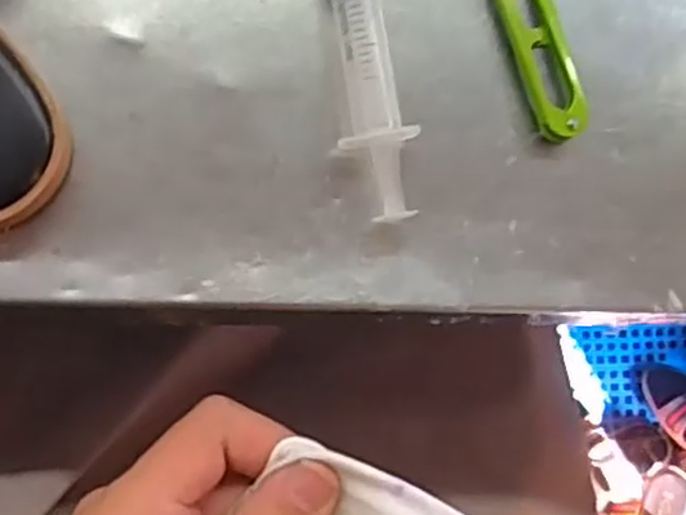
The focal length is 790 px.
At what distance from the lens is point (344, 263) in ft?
0.91

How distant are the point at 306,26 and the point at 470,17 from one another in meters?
0.06

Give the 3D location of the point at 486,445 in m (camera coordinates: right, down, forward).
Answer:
(0.071, 0.093, 0.405)

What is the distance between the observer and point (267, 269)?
0.27m

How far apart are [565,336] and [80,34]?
914mm

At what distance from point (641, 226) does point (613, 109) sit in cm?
4.4

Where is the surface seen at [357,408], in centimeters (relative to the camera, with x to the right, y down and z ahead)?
(0.7, 7.5, 40.3)

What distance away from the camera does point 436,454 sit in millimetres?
398

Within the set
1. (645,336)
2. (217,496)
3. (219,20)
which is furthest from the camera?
(645,336)

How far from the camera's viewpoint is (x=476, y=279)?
0.28 meters

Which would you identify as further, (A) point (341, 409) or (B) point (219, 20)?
(A) point (341, 409)

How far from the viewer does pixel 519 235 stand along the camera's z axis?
0.29 meters

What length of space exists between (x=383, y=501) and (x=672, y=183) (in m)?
0.16

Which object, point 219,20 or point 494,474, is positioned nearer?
point 219,20

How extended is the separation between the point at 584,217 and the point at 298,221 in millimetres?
104

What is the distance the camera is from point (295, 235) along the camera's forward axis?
27.4 centimetres

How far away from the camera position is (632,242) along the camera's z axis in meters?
0.30

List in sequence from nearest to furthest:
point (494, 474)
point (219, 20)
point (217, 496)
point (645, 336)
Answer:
point (217, 496) < point (219, 20) < point (494, 474) < point (645, 336)

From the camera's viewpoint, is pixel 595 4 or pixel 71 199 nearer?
pixel 71 199

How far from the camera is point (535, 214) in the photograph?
0.949 ft

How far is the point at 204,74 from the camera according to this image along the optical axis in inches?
10.68

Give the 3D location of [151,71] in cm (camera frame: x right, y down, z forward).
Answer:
(-6.6, -6.4, 26.8)

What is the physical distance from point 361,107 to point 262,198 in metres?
0.05
